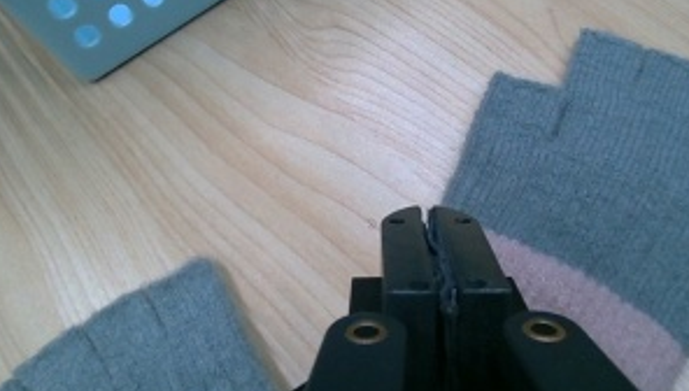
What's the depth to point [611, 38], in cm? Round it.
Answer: 19 centimetres
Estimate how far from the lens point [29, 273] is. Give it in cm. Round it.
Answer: 19 centimetres
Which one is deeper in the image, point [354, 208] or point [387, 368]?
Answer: Point [354, 208]
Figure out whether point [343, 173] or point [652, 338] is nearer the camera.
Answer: Point [652, 338]
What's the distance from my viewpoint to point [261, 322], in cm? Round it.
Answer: 17 centimetres
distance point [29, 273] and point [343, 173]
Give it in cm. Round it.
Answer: 12 centimetres
